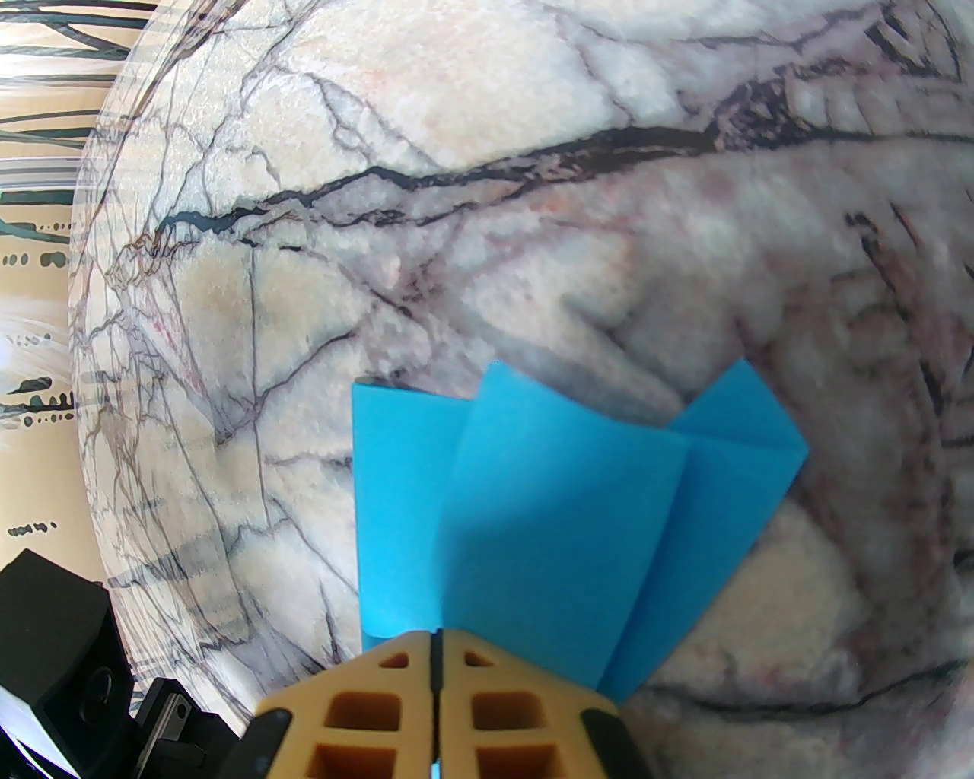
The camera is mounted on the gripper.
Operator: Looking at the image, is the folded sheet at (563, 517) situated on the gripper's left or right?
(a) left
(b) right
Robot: (b)
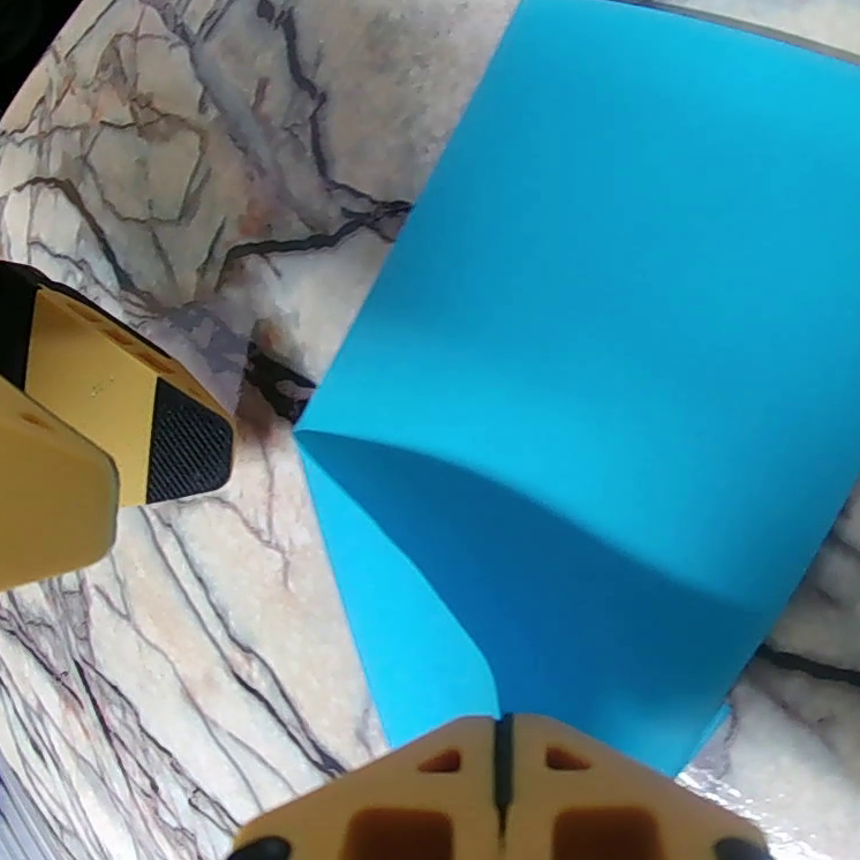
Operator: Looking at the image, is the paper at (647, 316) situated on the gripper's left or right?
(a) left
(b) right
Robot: (b)
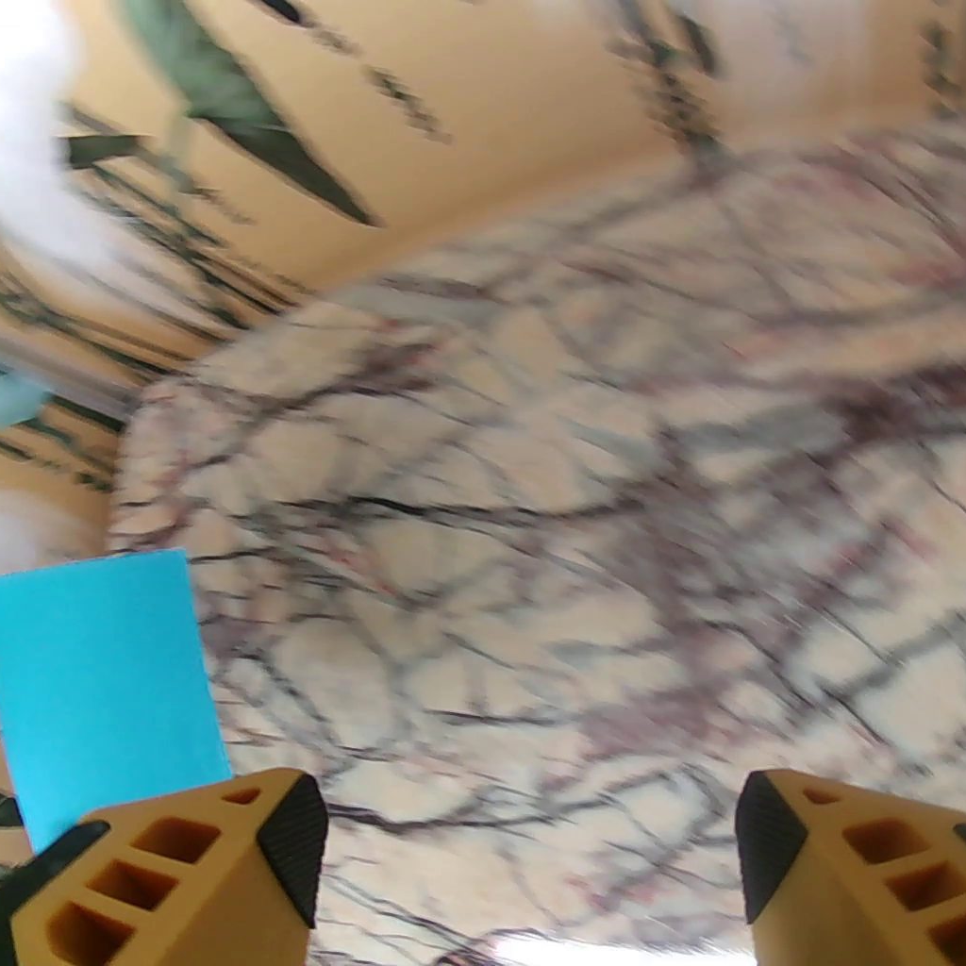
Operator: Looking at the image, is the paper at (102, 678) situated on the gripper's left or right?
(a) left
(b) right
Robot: (a)
